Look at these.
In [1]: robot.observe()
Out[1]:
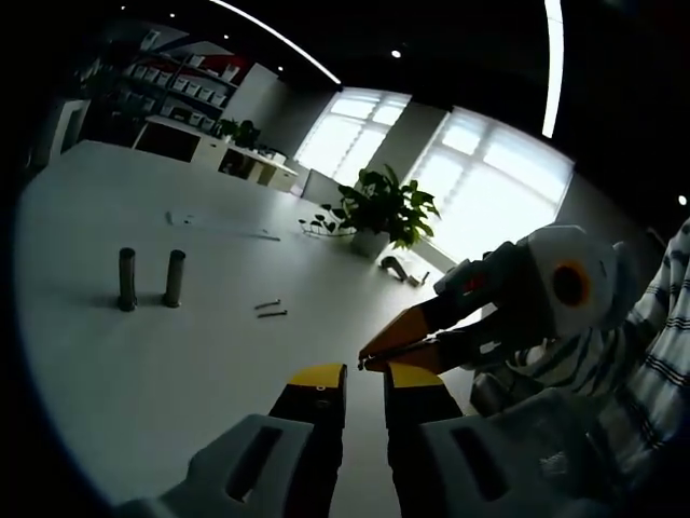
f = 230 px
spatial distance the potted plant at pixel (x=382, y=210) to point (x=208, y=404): 0.785 m
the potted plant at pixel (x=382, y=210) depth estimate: 0.824 m
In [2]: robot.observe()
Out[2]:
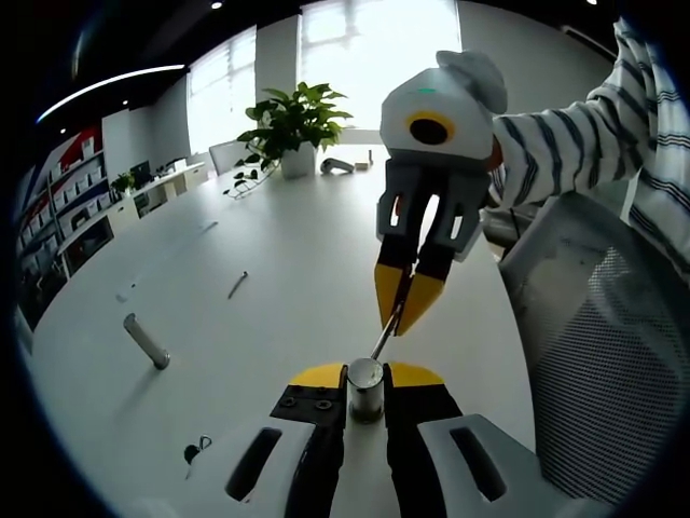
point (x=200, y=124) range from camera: 2.492 m
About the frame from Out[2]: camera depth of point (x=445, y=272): 0.143 m
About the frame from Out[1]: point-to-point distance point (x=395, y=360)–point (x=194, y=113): 5.045 m
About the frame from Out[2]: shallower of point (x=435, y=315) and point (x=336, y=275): Point (x=435, y=315)
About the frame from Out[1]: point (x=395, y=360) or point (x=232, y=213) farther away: Point (x=232, y=213)
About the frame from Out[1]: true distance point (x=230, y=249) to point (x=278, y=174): 2.833 m
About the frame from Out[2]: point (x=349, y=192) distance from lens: 0.571 m
